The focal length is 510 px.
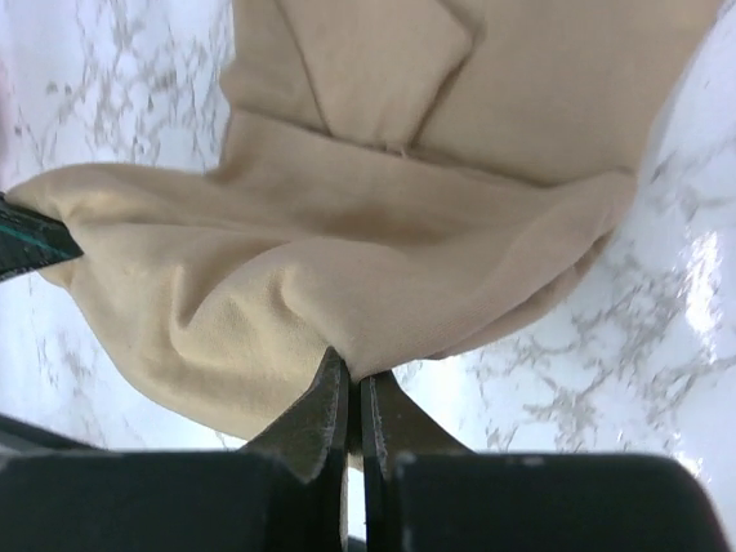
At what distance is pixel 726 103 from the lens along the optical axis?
0.666 ft

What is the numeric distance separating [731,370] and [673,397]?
0.085ft

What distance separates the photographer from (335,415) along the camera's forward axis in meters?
0.093

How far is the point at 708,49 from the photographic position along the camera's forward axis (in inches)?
8.01

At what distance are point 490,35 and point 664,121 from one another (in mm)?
84

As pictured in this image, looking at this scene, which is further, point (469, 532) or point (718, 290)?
point (718, 290)

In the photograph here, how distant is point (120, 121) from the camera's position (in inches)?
14.41

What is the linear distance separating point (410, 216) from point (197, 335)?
121 millimetres

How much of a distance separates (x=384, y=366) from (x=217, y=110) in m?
0.258

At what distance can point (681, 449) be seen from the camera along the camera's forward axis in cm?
23.0

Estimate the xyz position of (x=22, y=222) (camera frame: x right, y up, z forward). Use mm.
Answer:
(-139, 22, 200)

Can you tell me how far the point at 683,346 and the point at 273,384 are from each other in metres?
0.182

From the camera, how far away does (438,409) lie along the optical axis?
0.933 feet

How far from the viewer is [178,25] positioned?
327 millimetres

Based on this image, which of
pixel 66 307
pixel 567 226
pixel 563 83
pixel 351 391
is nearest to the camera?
pixel 351 391

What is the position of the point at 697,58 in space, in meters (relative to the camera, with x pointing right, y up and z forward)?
(0.133, 0.088, 0.205)

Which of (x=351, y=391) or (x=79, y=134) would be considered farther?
(x=79, y=134)

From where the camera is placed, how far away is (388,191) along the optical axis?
25.2cm

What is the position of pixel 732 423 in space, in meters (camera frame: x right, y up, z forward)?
(0.160, -0.065, 0.219)

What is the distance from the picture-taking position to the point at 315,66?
0.876 ft

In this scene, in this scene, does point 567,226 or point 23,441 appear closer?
point 567,226

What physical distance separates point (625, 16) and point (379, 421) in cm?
20.5

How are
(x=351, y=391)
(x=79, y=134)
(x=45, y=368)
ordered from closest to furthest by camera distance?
(x=351, y=391), (x=79, y=134), (x=45, y=368)
